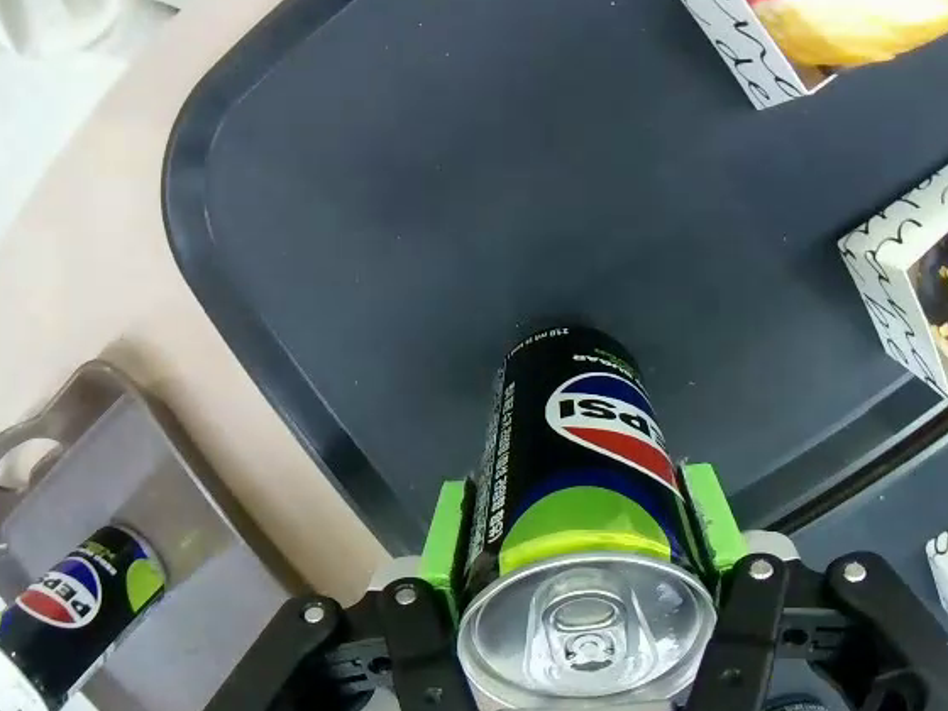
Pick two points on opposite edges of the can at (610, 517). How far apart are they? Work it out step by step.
Actual span ≈ 4.5 cm
Endpoints: (473, 517), (688, 517)
Span in the image = 688 − 473 = 215 px
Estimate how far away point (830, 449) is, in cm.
22.2
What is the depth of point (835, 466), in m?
0.224
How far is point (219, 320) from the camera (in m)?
0.224
